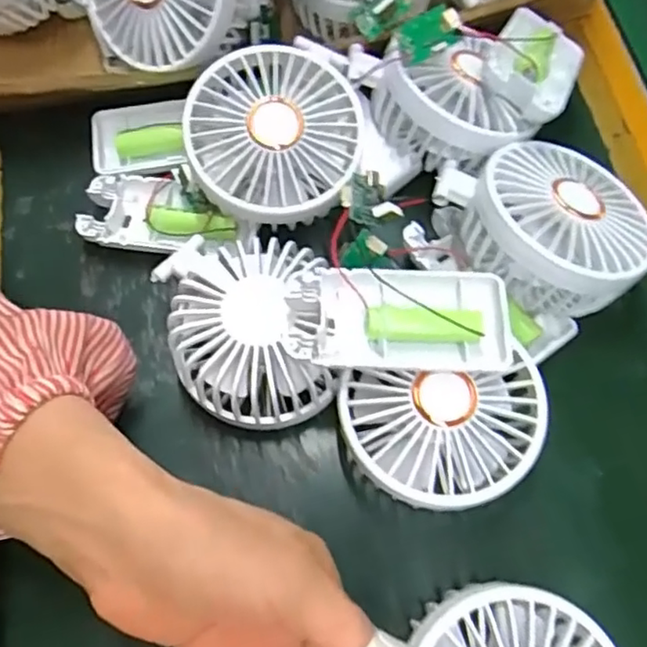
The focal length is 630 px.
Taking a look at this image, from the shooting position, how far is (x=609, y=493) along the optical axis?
0.955 feet

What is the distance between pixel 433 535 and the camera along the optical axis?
0.953 feet

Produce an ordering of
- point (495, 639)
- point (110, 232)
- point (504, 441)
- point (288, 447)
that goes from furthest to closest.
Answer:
point (110, 232)
point (288, 447)
point (504, 441)
point (495, 639)

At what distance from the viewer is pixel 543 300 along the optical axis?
28.8 cm

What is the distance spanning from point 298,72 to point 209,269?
0.366 ft

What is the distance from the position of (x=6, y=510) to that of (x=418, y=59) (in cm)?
26.3

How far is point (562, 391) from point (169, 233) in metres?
0.21

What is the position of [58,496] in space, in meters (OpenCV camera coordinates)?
(-0.091, 0.060, 0.216)

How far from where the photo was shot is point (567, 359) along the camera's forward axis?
0.31 metres

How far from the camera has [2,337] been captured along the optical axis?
9.35 inches

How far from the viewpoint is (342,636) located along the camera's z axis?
8.10 inches

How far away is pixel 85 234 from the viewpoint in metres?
0.33

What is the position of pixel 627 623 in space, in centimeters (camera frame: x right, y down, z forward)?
(13.2, 13.0, 27.2)

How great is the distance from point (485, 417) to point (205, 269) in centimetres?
14.2

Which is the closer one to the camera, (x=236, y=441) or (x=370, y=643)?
(x=370, y=643)

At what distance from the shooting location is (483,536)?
285 mm

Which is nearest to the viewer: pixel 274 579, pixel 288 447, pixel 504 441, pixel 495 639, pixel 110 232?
pixel 274 579

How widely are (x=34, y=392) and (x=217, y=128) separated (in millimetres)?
148

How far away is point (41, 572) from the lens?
0.28 m

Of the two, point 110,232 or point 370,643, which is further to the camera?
point 110,232

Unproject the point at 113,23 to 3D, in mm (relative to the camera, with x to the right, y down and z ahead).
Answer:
(-115, -164, 342)

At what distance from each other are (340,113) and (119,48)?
0.14m

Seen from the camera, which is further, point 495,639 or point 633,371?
point 633,371
